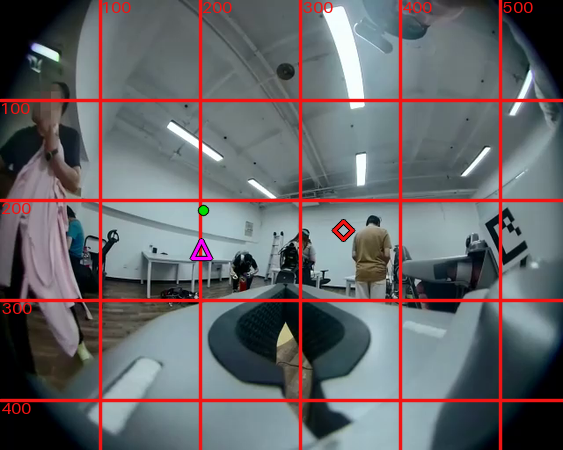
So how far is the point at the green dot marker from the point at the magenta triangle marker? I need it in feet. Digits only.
7.1
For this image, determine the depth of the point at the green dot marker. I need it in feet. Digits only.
21.6
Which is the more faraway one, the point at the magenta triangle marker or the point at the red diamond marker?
point at the red diamond marker
